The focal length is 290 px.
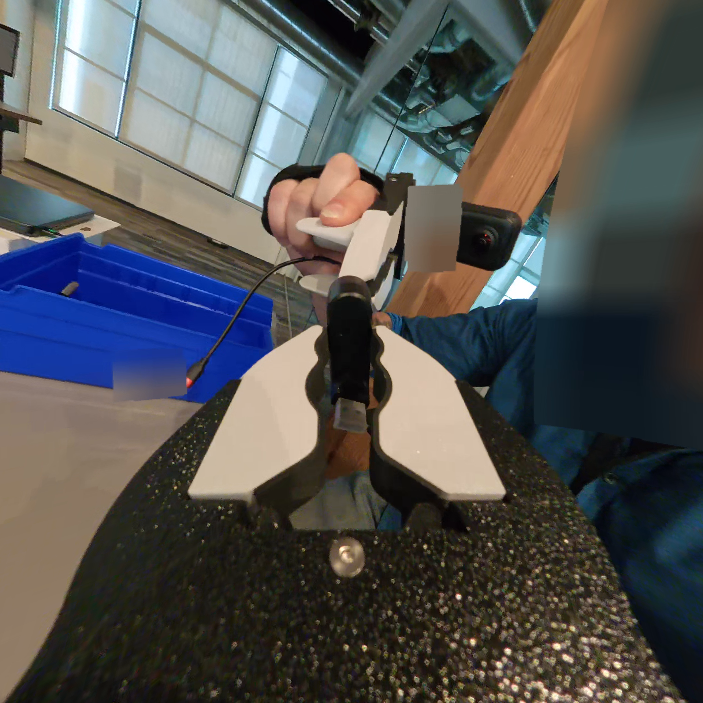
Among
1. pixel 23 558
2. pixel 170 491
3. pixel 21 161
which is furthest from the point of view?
pixel 21 161

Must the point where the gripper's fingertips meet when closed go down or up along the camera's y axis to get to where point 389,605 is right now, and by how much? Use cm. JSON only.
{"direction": "down", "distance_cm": 4.7}

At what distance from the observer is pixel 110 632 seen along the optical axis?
41 mm

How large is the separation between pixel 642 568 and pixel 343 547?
358 millimetres

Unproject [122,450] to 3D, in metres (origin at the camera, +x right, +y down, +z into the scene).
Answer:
(-0.217, 0.094, 0.279)

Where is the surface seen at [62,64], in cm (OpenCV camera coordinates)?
(-350.5, -347.8, 357.1)

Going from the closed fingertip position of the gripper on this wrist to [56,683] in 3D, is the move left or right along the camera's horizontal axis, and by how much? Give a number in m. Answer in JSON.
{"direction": "left", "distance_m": 0.039}

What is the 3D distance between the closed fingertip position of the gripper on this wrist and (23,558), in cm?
25.7

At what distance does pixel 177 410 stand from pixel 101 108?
5.605 m

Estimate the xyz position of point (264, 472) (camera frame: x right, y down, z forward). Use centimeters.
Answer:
(-2.0, 2.7, 6.6)

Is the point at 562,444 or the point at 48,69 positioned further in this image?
the point at 48,69

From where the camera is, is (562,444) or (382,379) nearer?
(382,379)

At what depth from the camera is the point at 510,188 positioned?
75.6 cm

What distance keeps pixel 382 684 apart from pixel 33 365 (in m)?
0.417

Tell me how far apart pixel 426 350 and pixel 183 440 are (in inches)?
17.19

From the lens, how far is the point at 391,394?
89mm

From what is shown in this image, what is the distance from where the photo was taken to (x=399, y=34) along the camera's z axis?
2.387 metres

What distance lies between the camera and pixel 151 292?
468 millimetres

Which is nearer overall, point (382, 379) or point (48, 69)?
point (382, 379)

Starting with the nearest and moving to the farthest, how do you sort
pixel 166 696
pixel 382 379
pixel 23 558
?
1. pixel 166 696
2. pixel 382 379
3. pixel 23 558

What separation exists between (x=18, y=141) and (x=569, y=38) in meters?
5.832

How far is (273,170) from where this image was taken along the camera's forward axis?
4535 mm

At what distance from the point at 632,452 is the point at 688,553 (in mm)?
89

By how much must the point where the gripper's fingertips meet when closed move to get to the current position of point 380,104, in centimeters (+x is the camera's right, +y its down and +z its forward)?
(38.1, -325.7, 376.4)

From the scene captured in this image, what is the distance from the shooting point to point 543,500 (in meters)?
0.061

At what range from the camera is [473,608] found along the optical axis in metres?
0.043

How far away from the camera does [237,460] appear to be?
2.70 inches
